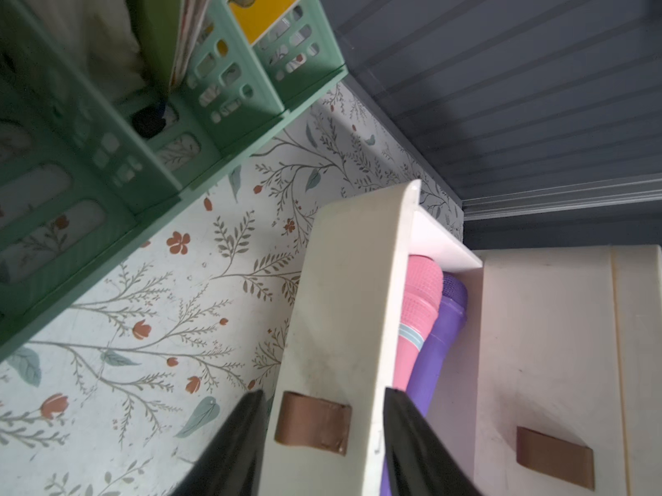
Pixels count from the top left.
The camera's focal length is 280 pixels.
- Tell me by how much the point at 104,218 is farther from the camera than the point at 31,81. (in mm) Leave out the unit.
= 48
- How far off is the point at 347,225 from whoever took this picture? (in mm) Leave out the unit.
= 183
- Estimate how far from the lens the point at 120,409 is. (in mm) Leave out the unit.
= 173
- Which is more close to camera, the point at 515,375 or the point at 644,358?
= point at 644,358
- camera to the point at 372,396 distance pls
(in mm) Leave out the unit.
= 136
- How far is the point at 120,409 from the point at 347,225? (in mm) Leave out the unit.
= 184
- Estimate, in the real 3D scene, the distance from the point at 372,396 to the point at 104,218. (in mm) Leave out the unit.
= 185
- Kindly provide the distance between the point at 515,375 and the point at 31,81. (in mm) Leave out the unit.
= 317
